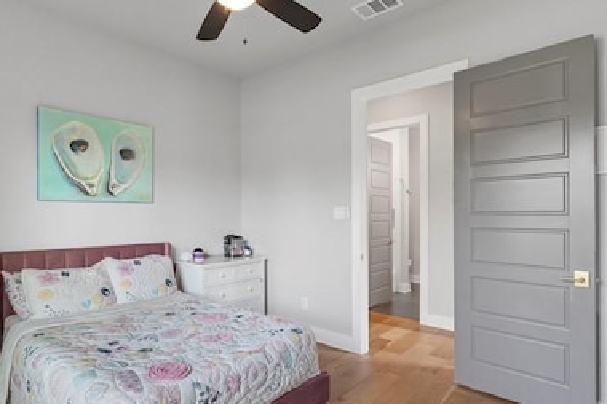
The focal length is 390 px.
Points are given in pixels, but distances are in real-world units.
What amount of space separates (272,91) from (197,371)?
3338 millimetres

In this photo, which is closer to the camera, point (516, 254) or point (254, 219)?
point (516, 254)

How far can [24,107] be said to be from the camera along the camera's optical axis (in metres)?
2.77

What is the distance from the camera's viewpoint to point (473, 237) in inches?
118

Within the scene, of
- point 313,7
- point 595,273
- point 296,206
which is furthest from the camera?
point 296,206

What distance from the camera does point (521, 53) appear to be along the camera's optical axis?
116 inches

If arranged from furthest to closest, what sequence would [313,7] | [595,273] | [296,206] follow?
[296,206] → [313,7] → [595,273]

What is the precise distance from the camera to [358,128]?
3774 mm

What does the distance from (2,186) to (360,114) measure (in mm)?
3018

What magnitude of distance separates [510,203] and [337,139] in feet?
5.28

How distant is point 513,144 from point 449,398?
5.90 ft

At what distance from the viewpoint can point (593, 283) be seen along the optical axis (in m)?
2.57

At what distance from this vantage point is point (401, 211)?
6.86 meters

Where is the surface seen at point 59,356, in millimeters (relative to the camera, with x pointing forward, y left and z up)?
(1751, 1201, -761)

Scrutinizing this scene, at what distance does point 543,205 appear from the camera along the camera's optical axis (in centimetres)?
273

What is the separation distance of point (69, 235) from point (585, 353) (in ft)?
12.1

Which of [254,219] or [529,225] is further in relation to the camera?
[254,219]

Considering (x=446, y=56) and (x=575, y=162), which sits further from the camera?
(x=446, y=56)

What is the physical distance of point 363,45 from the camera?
12.2 ft

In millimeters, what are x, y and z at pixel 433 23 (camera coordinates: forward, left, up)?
(3339, -983, 1396)

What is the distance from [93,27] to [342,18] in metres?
2.11

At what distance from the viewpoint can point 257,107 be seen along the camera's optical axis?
4.55m

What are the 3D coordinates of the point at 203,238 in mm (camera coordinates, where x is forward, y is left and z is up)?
(4168, 1116, -406)
